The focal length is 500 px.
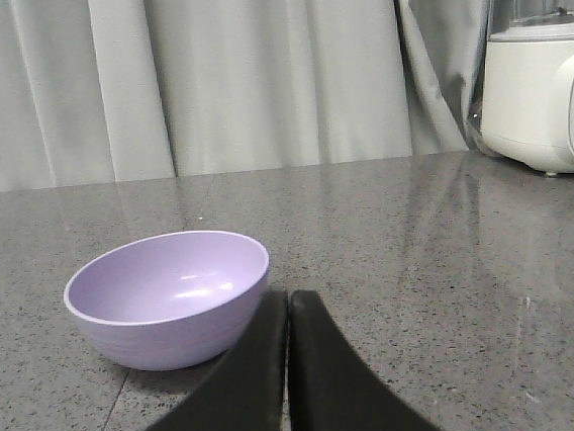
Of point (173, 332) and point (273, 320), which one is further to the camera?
point (173, 332)

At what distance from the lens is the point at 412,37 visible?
740 millimetres

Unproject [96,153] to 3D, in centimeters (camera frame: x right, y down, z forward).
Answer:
(-29.9, -9.8, 79.5)

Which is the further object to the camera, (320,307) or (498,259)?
(498,259)

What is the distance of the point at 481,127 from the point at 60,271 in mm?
587

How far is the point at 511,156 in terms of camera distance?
67.0cm

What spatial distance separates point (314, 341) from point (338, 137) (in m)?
0.73

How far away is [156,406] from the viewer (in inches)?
11.90

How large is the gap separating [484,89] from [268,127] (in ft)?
1.05

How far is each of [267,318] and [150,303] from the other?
30.0 centimetres

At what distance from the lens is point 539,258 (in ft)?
1.43

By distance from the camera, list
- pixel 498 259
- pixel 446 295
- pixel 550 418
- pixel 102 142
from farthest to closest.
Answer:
pixel 102 142 > pixel 498 259 > pixel 446 295 > pixel 550 418

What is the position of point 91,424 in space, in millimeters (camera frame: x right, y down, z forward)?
(-111, 119, 294)

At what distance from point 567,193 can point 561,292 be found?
0.24 meters

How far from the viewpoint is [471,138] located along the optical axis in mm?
797

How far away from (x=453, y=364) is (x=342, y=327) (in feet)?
0.26

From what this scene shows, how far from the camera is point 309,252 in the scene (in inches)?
19.27

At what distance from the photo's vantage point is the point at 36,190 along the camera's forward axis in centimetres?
79.3

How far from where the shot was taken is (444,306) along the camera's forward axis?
0.38 metres

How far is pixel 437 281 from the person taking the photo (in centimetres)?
41.5

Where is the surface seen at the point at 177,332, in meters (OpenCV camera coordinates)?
(-0.061, 0.065, 0.285)

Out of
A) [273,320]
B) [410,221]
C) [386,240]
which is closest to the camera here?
[273,320]

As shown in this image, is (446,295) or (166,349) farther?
(446,295)
